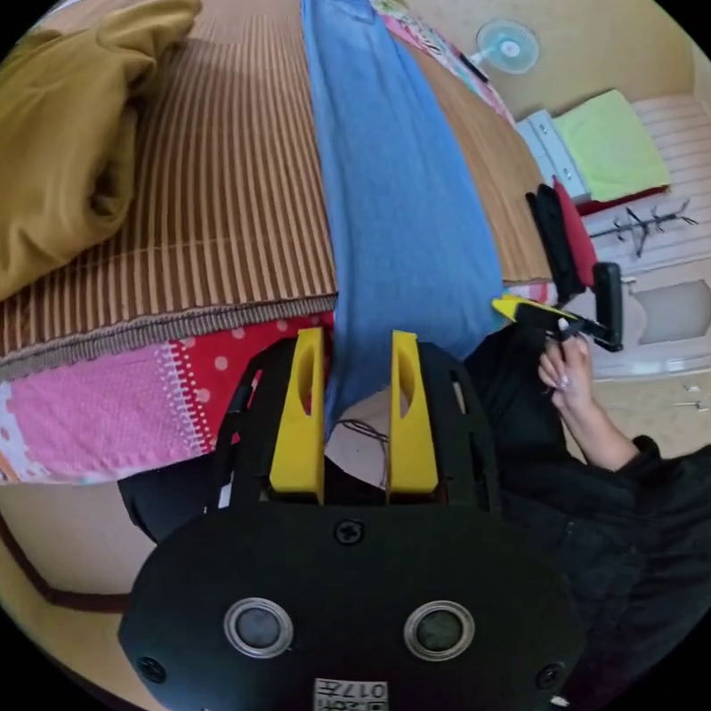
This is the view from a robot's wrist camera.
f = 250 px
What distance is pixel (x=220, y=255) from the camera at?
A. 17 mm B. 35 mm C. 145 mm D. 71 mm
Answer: C
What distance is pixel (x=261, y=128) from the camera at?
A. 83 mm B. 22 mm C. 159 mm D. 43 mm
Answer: C
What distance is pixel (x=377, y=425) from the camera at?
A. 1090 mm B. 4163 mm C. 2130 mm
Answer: A
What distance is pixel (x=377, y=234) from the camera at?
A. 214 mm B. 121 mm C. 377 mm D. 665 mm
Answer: A
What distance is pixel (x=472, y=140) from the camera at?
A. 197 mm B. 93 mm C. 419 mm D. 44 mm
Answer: C
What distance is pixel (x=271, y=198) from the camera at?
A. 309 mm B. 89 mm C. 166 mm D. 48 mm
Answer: C
